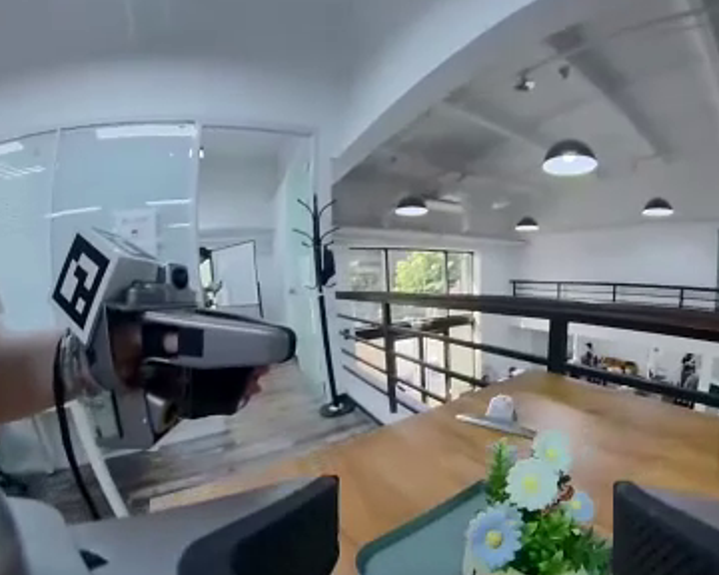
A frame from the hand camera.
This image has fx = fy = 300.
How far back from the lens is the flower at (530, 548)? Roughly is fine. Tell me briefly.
14 cm.
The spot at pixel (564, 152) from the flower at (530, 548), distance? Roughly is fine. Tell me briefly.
Around 295 cm, point to point.
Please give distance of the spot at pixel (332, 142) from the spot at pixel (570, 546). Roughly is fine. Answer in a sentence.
That's roughly 298 cm.
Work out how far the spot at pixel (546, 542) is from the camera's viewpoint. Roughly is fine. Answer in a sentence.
It's roughly 14 cm from the lens.
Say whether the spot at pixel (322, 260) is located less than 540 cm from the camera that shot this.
yes
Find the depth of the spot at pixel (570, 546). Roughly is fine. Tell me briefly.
13 cm, roughly.
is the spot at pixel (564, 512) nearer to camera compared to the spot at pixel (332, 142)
yes
